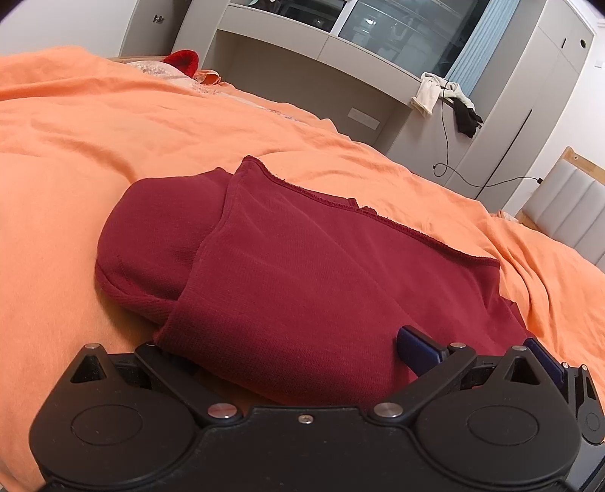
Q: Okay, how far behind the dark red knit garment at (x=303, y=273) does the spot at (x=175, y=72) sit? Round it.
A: Around 54 cm, I think.
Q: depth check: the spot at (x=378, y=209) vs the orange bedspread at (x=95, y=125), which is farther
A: The spot at (x=378, y=209) is farther.
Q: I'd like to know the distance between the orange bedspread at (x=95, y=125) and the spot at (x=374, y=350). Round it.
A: 37 cm
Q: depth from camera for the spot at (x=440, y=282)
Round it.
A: Somewhere near 28 cm.
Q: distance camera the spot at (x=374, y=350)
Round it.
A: Somewhere near 13 cm.
